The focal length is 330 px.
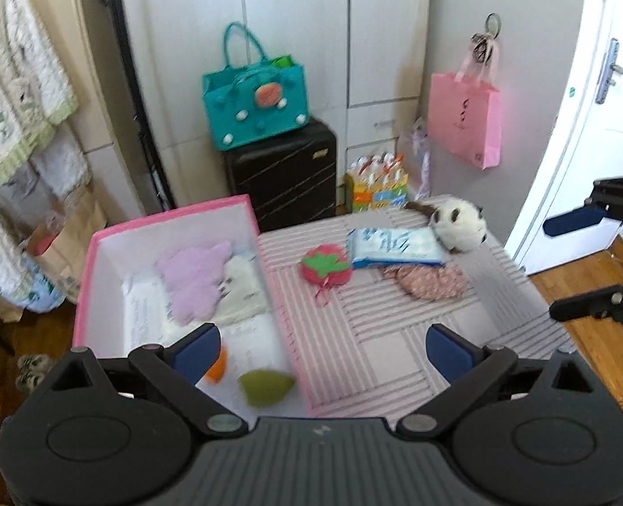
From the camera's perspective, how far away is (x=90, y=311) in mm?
283

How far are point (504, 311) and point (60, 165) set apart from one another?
122.4cm

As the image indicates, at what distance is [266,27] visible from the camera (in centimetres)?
81.8

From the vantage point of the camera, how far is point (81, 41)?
67.2 cm

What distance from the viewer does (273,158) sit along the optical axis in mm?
910

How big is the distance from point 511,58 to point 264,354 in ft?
3.208

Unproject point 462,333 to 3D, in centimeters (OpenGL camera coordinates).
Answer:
(17.9, -9.6, -35.9)

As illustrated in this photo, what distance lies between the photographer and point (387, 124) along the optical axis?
124.2 cm

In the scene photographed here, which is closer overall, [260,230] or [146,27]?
[146,27]

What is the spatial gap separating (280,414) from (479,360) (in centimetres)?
25.4

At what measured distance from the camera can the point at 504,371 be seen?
7.5cm

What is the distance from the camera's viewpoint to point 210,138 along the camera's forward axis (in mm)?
1013

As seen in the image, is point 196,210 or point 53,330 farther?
point 53,330

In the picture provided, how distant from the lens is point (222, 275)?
1.243ft

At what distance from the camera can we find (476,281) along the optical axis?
0.410 meters

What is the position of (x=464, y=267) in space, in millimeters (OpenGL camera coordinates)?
(212, -20, -428)

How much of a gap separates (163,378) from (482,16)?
45.63 inches

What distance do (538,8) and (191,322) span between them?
3.385ft

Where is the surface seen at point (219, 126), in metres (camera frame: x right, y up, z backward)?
(-0.248, 0.340, -0.823)

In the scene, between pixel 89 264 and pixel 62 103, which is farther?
pixel 62 103

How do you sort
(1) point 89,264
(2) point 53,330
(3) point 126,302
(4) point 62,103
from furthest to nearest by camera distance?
(2) point 53,330, (4) point 62,103, (3) point 126,302, (1) point 89,264

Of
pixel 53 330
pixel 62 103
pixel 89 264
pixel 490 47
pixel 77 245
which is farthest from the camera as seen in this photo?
pixel 53 330

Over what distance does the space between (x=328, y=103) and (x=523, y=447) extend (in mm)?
1184
